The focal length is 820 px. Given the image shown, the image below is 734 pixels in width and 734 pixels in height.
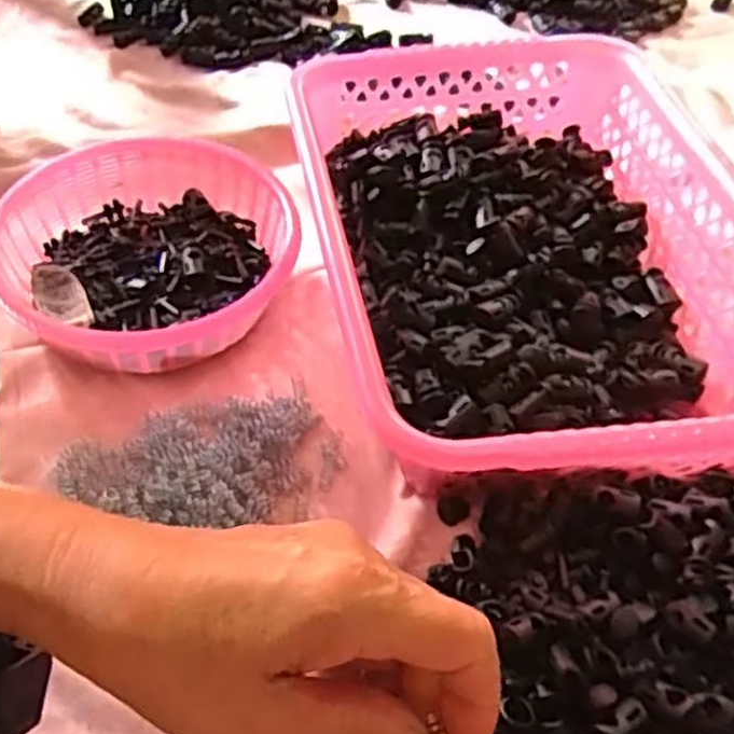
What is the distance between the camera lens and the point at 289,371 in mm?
443

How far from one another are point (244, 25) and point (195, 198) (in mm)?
232

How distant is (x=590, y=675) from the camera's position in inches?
12.67

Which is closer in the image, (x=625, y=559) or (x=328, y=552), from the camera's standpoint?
(x=328, y=552)

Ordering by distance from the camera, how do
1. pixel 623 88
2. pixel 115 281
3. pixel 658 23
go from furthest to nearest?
pixel 658 23, pixel 623 88, pixel 115 281

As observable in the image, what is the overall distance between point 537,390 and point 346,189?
182 mm

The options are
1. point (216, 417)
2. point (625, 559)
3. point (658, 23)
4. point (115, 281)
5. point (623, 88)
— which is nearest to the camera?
point (625, 559)

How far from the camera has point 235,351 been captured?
1.473 feet

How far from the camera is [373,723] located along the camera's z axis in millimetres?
244

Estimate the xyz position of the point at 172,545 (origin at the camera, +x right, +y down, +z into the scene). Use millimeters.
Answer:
(-59, 54, 237)

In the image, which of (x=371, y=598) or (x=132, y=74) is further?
(x=132, y=74)

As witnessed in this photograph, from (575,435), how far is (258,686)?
169mm

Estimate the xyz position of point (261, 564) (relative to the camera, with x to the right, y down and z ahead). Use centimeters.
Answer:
(-3.1, 5.8, 23.4)

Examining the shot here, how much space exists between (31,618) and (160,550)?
0.041 m

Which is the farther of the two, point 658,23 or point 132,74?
point 658,23

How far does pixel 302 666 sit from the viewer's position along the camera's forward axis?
8.90 inches

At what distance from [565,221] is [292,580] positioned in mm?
334

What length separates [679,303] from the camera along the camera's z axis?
468 millimetres

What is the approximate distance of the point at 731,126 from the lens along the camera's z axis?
0.617 metres

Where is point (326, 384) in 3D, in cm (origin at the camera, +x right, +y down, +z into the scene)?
(-2.4, 1.0, 43.6)

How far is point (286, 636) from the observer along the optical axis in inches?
8.68

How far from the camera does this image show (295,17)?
0.686 m

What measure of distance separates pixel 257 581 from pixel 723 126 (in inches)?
20.69
